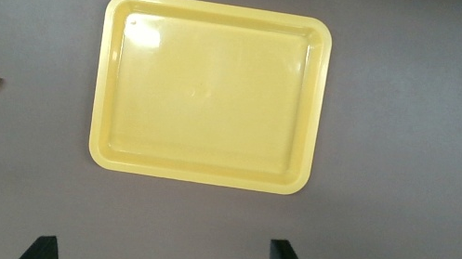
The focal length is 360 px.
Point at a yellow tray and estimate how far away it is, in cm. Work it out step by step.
Location: (210, 89)
Opposite edges: (98, 77), (320, 109)
Size in pixels = √((320 − 98)² + (109 − 77)²) = 224 px
Physical size ≈ 33.6 cm
Depth = focal length × physical size / size in pixels = 360 × 33.6 / 224 = 54.0 cm
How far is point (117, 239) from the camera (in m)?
0.57
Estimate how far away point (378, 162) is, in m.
0.56
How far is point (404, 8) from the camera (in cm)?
54.8
